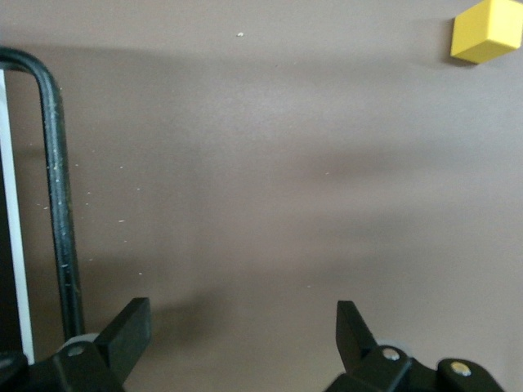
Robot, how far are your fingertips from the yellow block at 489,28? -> about 40.8 cm
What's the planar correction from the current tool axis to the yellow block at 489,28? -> right 26.0 cm, up 23.5 cm
